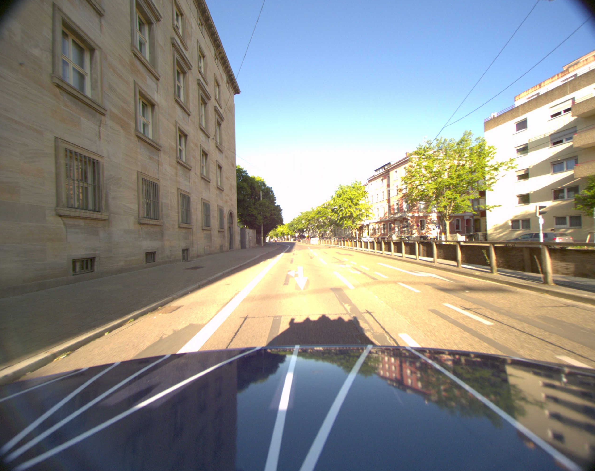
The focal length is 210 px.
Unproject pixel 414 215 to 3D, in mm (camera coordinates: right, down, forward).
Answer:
(21294, -3585, 38949)

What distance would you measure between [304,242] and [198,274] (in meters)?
41.5

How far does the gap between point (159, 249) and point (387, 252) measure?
1396cm

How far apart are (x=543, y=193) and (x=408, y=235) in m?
15.6

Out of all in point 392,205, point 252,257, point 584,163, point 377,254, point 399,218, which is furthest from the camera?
point 392,205

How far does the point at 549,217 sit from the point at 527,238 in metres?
7.24

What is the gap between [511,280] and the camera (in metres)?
6.21

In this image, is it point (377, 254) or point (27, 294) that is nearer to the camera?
point (27, 294)

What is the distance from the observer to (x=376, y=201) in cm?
5133

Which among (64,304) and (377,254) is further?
(377,254)

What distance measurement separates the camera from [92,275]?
25.6ft

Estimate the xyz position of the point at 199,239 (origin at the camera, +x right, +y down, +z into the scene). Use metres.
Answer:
(-7.35, 0.34, 16.11)

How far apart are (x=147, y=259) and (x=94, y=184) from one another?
4.21 meters

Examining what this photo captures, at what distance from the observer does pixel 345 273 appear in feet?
29.9

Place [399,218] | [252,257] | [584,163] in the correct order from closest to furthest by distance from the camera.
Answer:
1. [252,257]
2. [584,163]
3. [399,218]

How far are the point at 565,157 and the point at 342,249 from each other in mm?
23006

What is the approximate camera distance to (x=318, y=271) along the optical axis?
997cm

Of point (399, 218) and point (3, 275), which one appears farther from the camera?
point (399, 218)

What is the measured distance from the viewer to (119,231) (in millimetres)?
9004

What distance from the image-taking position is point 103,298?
6.10 meters

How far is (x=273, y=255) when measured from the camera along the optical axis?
20.8m

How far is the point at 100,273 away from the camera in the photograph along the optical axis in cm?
806

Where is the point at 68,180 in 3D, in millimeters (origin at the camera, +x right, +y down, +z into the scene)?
(-7691, -1850, 7268)
